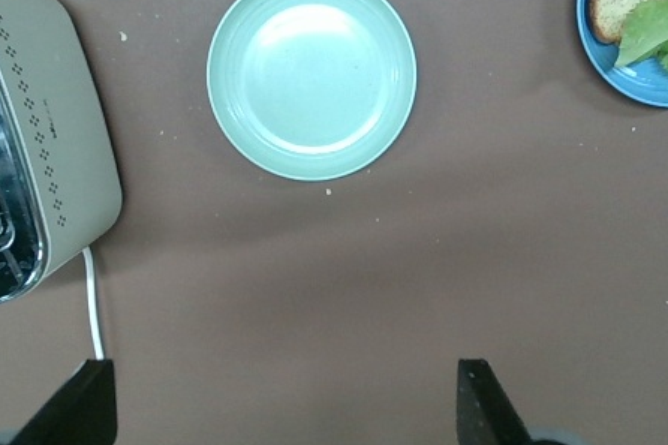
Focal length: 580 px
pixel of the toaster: x=38, y=131
